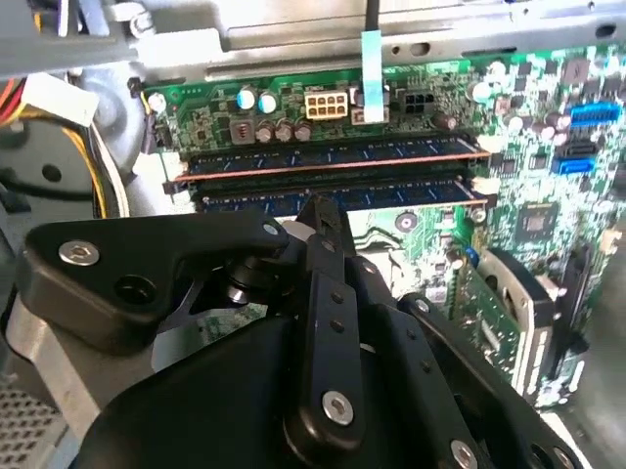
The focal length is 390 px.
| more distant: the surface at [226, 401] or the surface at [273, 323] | The surface at [273, 323]. |
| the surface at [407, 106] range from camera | 176 millimetres. |
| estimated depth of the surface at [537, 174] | 200 millimetres. |
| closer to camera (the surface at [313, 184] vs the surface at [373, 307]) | The surface at [373, 307]. |
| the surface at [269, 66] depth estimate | 183 millimetres. |
